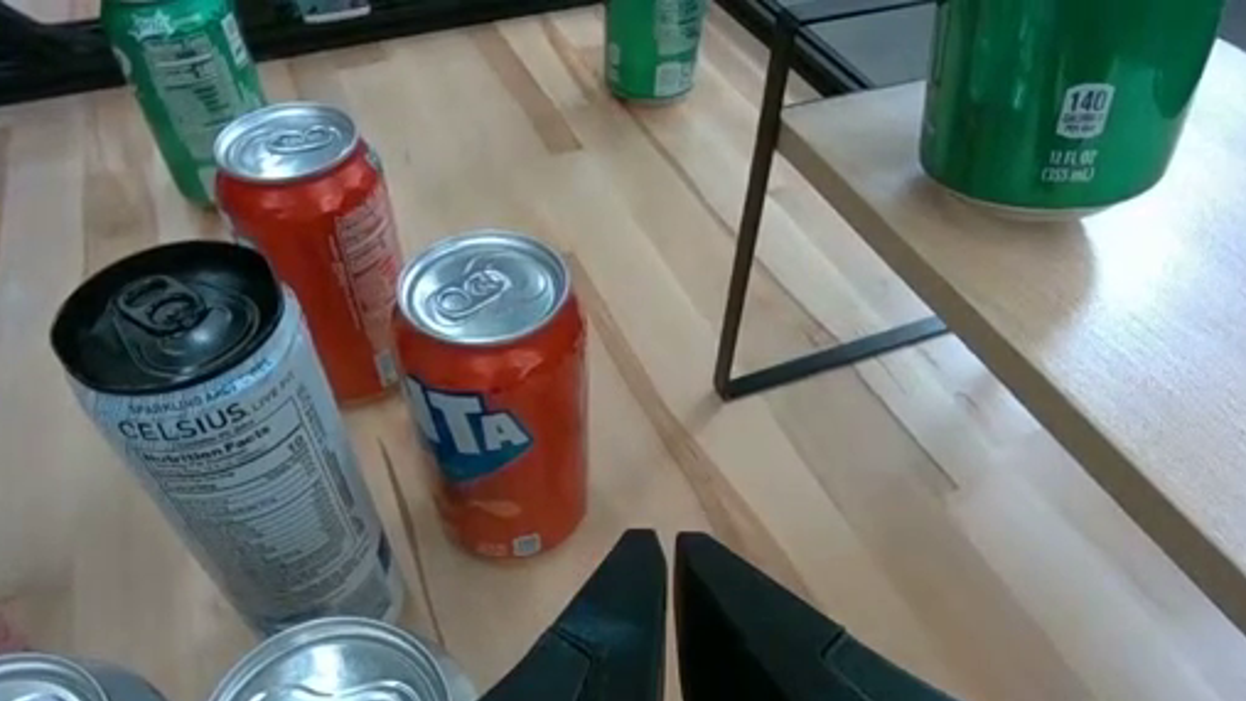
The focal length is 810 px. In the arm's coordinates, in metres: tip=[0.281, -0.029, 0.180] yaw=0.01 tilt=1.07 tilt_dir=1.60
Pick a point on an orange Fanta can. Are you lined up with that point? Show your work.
Orange Fanta can: at (495, 392)
Spot straight below the gripper: below the picture
Gap right in the picture ≈ -0.048 m
Gap up in the picture ≈ 0.114 m
Picture right, in the arm's axes = (cos(yaw), sin(yaw)) = (cos(0.01), sin(0.01)) = (1.000, 0.010)
Picture up, in the arm's axes = (-sin(yaw), cos(yaw)) = (-0.010, 1.000)
Move = gap right × picture right + gap up × picture up = -0.048 × (1.000, 0.010) + 0.114 × (-0.010, 1.000) = (-0.049, 0.114) m
Target = tip + move = (0.281, -0.029) + (-0.049, 0.114) = (0.232, 0.085) m
Distance to move = √((-0.049)² + 0.114²) = 0.124 m
Lined up (within 0.02 m)? 0.124 ≥ 0.02, so no
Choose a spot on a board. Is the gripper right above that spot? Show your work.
Board: at (1104, 320)
Spot straight below the gripper: below the picture
Gap right in the picture ≈ 0.120 m
Gap up in the picture ≈ 0.105 m
Picture right, in the arm's axes = (cos(yaw), sin(yaw)) = (cos(0.01), sin(0.01)) = (1.000, 0.010)
Picture up, in the arm's axes = (-sin(yaw), cos(yaw)) = (-0.010, 1.000)
Move = gap right × picture right + gap up × picture up = 0.120 × (1.000, 0.010) + 0.105 × (-0.010, 1.000) = (0.119, 0.106) m
Target = tip + move = (0.281, -0.029) + (0.119, 0.106) = (0.400, 0.077) m
Distance to move = √(0.119² + 0.106²) = 0.159 m
Lined up (within 0.02 m)? 0.159 ≥ 0.02, so no
